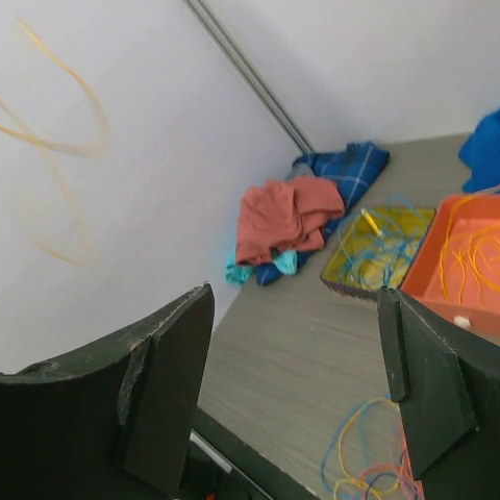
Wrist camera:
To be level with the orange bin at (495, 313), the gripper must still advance 165 mm.
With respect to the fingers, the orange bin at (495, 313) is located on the right.
